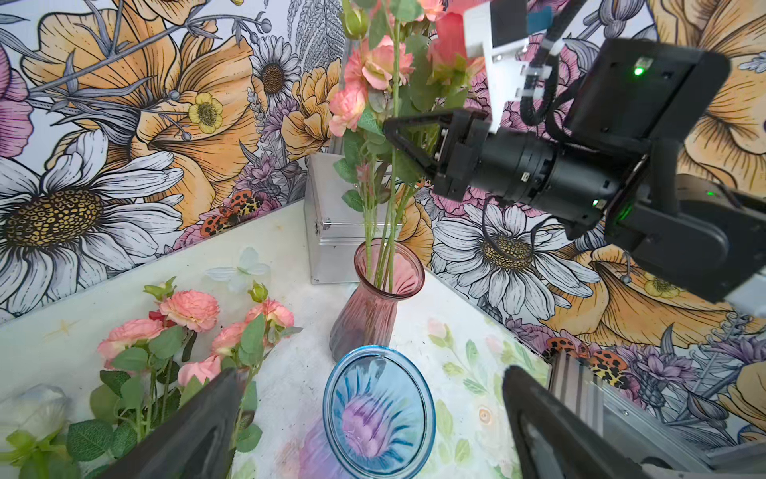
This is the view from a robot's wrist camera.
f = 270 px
From the camera's perspective, if the gripper moves sideways to knock the pink rose @ (190,308) aside, is the gripper side farthest from the pink rose @ (190,308) its right or left?
Answer:
right
Reading across the image the way English is read, which one comes earlier, the pink rose @ (190,308) or the pink vase?
Answer:
the pink rose
